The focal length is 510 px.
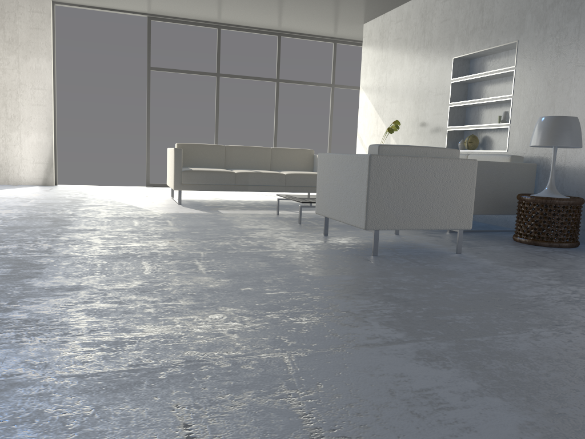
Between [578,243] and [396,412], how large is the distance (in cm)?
310

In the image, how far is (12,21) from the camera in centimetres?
667

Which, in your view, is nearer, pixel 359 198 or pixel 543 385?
pixel 543 385

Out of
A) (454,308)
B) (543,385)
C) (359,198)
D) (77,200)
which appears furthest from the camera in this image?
(77,200)

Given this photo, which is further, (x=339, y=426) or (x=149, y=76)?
(x=149, y=76)

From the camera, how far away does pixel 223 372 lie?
1.32 m

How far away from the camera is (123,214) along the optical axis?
436 cm

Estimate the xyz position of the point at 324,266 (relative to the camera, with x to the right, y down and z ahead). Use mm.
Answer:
(169, 244, 2657)

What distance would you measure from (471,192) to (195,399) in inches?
96.3

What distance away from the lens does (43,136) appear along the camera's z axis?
696 cm

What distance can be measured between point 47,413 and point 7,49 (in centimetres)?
701

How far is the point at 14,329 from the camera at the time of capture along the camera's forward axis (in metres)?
1.56

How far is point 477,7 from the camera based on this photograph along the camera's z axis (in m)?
5.03

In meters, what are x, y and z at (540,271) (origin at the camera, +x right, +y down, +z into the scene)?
(1.35, 0.28, 2.75)

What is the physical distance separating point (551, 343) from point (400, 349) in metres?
0.53

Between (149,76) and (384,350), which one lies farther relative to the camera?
(149,76)

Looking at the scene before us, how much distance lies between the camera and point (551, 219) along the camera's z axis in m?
3.58

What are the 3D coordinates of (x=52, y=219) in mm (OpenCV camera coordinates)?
(-1847, -2, 3905)

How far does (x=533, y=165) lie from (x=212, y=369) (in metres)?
3.77

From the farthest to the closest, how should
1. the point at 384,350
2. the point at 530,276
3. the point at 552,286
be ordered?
the point at 530,276
the point at 552,286
the point at 384,350

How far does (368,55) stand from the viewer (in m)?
7.22

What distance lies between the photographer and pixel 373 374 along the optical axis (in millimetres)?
1349

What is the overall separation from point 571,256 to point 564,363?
2.07m
